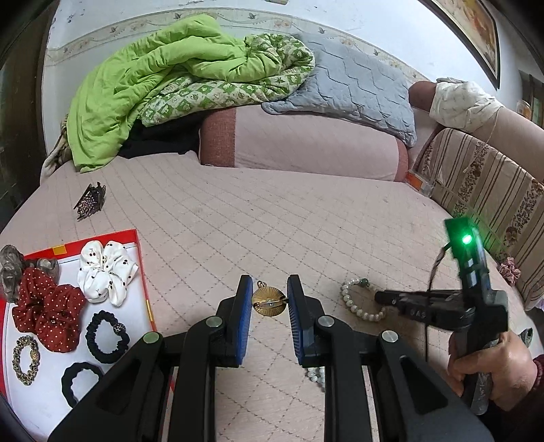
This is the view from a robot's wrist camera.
Q: What's the distance to the quilted pink bedspread at (272,217) from the camera position?
A: about 38.0 centimetres
Q: Find the distance between the white cherry-print scrunchie at (105,272) and the red-rimmed white cardboard tray at (141,269).
A: about 4.4 centimetres
Q: Range to the white cherry-print scrunchie at (105,272)?
A: about 16.8 centimetres
Q: Determine the distance from the quilted pink bedspread at (272,217) to the point at (218,151).
A: about 30.8 centimetres
Q: For this image, determine the depth of the red-rimmed white cardboard tray at (141,269).
A: about 20.0 centimetres
Q: From where this photo was taken, how far away is the point at (292,82)?
A: about 51.6 centimetres
Q: How far back from the lens is the point at (391,135)?
A: about 68.2 centimetres
